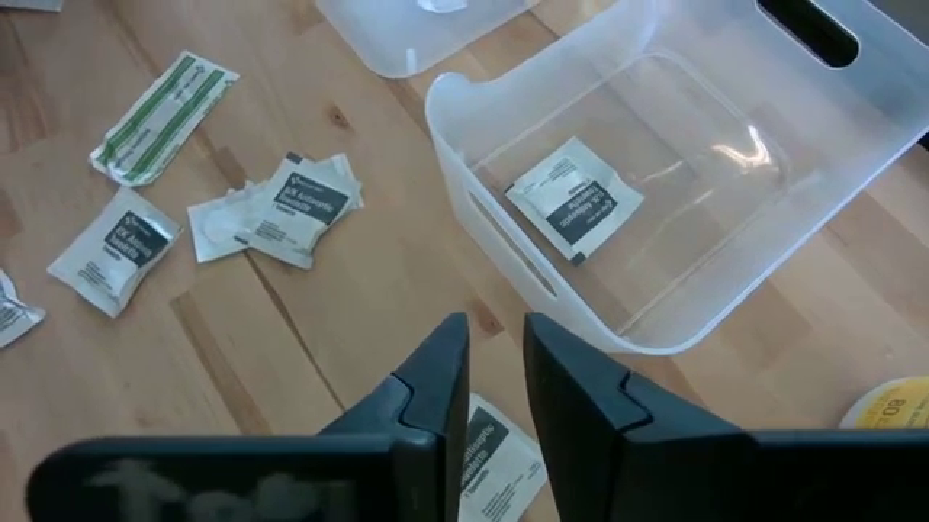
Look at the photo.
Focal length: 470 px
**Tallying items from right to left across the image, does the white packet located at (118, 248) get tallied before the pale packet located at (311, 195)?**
No

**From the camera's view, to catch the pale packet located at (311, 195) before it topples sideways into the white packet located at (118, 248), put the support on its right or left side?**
Left

